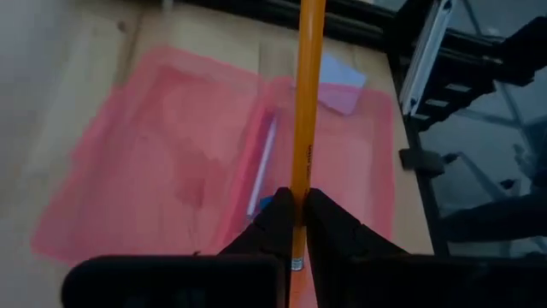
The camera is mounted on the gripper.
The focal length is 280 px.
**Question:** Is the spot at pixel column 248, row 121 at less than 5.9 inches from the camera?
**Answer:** no

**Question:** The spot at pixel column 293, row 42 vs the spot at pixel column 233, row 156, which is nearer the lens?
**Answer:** the spot at pixel column 233, row 156

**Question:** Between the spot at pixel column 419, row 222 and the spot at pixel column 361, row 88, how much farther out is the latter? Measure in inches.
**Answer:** ~2.1 inches

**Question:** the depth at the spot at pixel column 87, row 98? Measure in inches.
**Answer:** ~9.9 inches

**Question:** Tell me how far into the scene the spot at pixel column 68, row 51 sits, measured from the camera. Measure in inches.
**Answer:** ~10.4 inches

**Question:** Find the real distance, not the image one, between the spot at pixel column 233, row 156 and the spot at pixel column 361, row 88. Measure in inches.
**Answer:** ~7.7 inches

